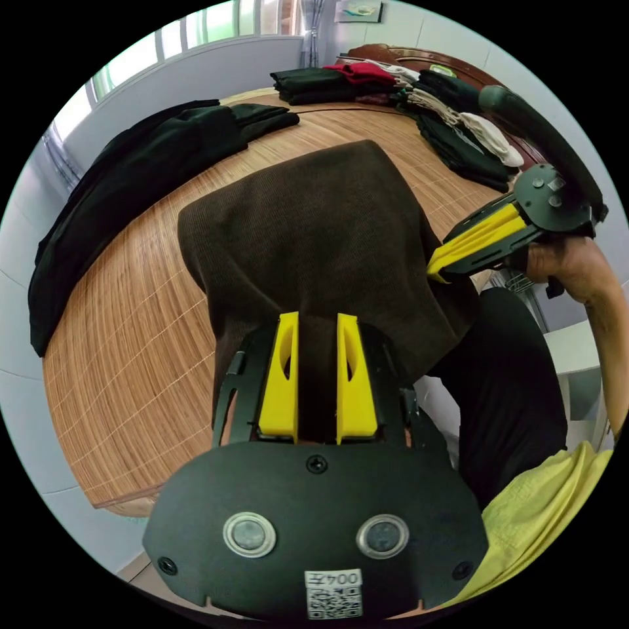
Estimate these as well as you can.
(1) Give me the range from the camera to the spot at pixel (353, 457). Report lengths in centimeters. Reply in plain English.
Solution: Looks like 4.8 cm.
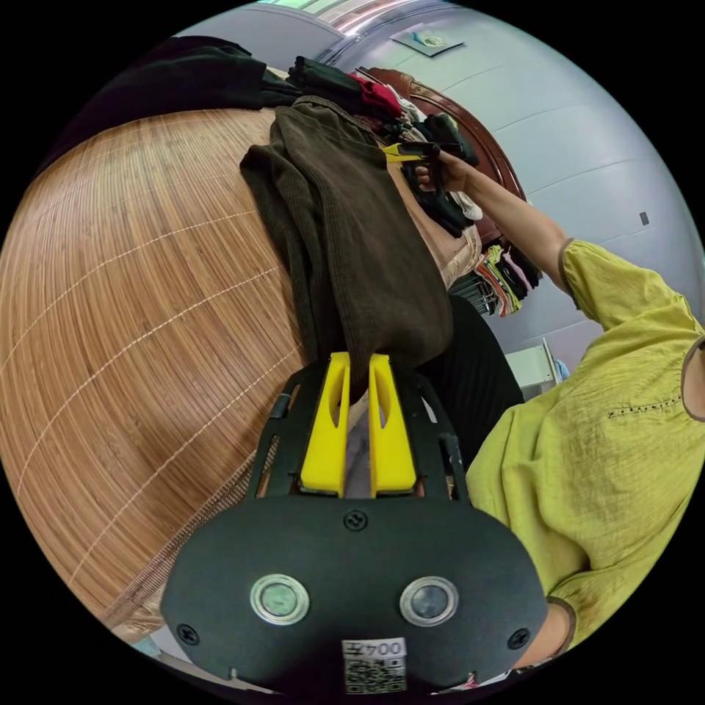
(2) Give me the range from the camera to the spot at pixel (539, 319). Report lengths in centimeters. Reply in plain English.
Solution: Looks like 139.6 cm.
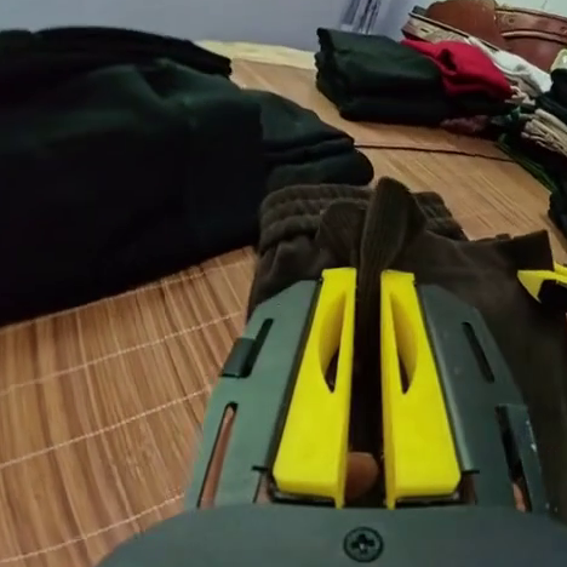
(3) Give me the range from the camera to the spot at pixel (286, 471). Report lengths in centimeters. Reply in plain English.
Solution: Looks like 6.4 cm.
